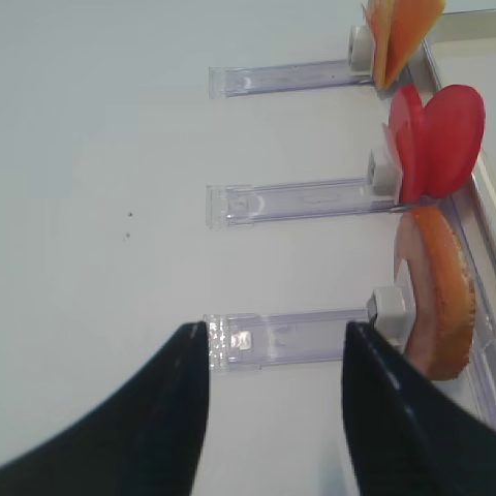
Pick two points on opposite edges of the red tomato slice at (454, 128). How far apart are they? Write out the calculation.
True size ~ 7.2 cm
Edges: (454, 85), (455, 190)
Size in the image = sqrt((455 - 454)**2 + (190 - 85)**2) = 105 px
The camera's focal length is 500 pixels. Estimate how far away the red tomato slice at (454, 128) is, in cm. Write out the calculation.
Depth = focal length * true size / size in the image = 500 * 7.2 / 105 = 34.3 cm
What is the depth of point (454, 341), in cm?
24.3
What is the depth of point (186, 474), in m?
0.10
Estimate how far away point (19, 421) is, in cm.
31.1
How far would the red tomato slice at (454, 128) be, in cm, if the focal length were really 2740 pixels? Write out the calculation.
Depth = focal length * true size / size in the image = 2740 * 7.2 / 105 = 187.9 cm
